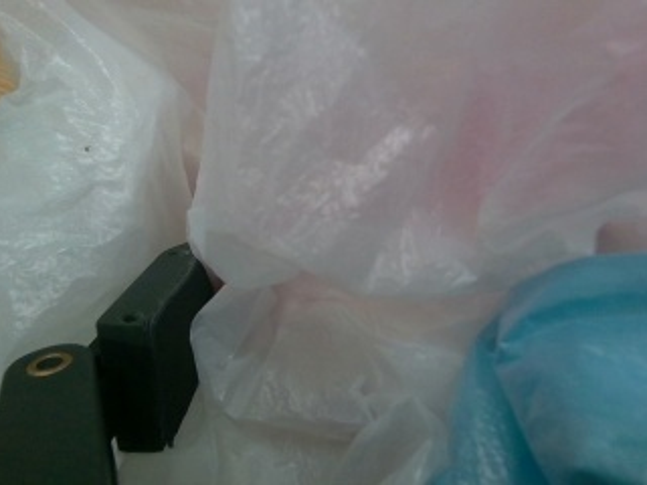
Input: Of pixel (13, 114) and pixel (300, 164), which sits deeper in the scene?
Output: Pixel (13, 114)
Input: How much greater is the camera distance to pixel (61, 122) than to pixel (332, 352)? Round it.
Output: 1in
Input: Determine whether pixel (330, 316) is positioned at a distance of less than 2in from the camera.
Output: No
Input: For the log: distance between pixel (61, 122) and pixel (300, 164)? Round it.
Output: 3in
Input: Need depth of pixel (199, 395) from the camera. Round it.
Output: 3in
Input: Work out how far pixel (199, 395) is from pixel (13, 114). Round it.
Output: 4in
Input: Pixel (330, 316) from pixel (37, 223), distance? Round it.
Output: 3in
Input: Where along the depth axis is pixel (37, 223), counting from the camera? Round it.
Output: 4in
